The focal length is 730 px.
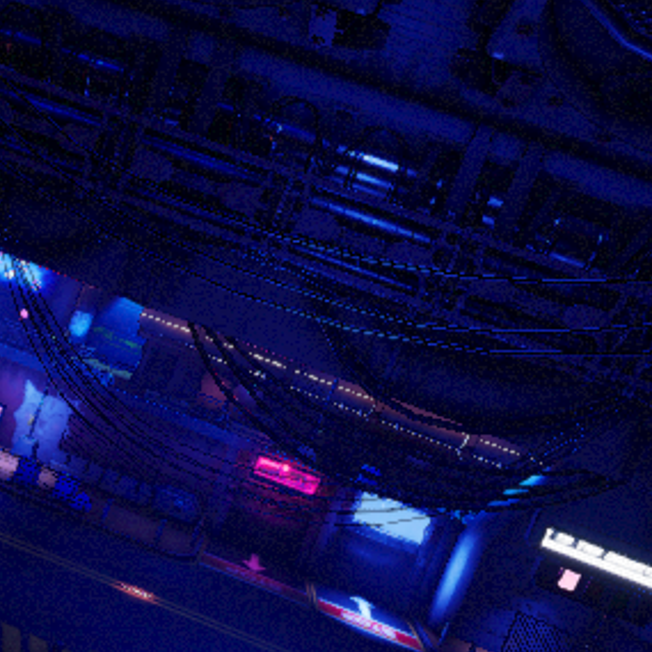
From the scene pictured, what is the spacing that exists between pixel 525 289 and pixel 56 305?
39.9 metres

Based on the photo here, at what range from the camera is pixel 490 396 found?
14475 millimetres

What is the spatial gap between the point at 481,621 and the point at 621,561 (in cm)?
1695

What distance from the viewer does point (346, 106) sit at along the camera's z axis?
12276mm

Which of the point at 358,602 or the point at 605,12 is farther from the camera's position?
the point at 358,602

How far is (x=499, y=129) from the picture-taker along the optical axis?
40.6 feet

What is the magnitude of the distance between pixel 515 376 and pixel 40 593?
14.0 metres

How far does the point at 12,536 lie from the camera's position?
22.3 metres

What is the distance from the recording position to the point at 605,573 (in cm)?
1715

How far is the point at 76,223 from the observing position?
46.3ft

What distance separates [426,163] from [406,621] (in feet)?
82.9

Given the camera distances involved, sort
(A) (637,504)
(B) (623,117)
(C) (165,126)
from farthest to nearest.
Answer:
(A) (637,504) > (C) (165,126) > (B) (623,117)

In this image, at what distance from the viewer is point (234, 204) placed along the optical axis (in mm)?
10511

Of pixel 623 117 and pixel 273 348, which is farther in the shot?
pixel 273 348

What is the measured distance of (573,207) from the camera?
1308 cm

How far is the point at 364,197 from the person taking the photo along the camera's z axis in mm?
10623

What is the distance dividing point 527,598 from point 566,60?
2917cm

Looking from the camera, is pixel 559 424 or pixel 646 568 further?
pixel 646 568

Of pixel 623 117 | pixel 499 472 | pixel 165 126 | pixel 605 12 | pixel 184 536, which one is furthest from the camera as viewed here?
pixel 184 536

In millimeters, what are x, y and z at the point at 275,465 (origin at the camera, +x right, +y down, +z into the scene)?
(-2504, 6558, 33486)

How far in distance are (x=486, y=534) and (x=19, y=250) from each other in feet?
80.9

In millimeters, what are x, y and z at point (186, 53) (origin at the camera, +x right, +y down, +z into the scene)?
(-2377, -4344, 12283)

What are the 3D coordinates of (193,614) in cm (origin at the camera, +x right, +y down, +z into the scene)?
(-431, 933, 2230)
